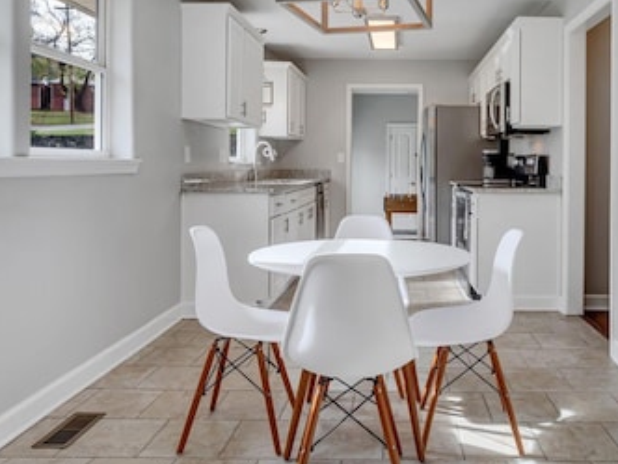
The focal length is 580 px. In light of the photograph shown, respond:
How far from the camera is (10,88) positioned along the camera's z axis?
248 centimetres

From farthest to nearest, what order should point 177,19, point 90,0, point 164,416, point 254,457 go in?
point 177,19 → point 90,0 → point 164,416 → point 254,457

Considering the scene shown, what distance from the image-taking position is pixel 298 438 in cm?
238

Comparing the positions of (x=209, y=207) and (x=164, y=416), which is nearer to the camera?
(x=164, y=416)

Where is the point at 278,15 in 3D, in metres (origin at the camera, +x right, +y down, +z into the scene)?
(-0.24, -1.85, 4.94)

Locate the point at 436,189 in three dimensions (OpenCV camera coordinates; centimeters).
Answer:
(125, -42, 552)

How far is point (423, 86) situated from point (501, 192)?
9.62 feet

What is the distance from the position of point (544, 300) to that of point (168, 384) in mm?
2560

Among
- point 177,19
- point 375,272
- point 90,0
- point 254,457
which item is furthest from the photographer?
point 177,19

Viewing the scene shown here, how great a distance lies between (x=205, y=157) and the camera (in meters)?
4.73

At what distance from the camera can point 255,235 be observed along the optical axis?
4.17 m

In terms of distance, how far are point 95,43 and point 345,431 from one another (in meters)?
2.44

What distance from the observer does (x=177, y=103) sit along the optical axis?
4.10m

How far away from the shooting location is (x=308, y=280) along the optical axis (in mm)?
1684

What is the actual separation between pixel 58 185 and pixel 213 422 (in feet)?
4.05

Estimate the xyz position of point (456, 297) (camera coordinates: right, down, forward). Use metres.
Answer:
(1.18, 0.51, 4.50)

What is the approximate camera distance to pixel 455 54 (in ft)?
20.2

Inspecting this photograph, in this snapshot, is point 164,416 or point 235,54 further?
point 235,54

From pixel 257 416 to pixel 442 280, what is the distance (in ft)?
9.90

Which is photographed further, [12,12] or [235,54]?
[235,54]

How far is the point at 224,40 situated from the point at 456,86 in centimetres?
331

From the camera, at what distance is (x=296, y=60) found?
6.71 metres

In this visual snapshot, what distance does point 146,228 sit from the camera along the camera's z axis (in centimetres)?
369
